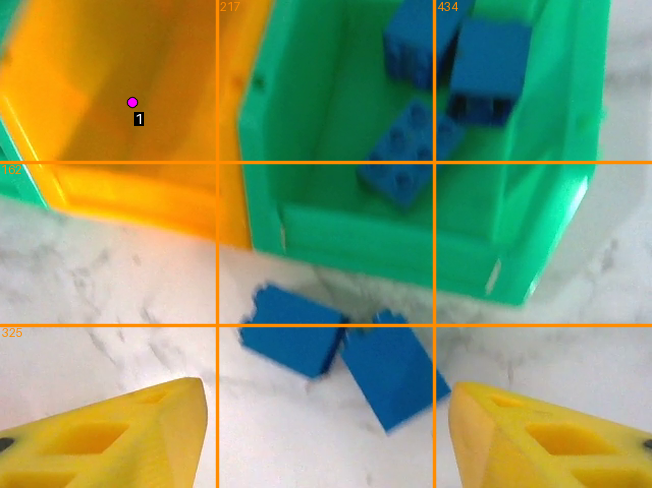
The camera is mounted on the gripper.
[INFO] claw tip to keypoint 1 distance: 0.230 m.
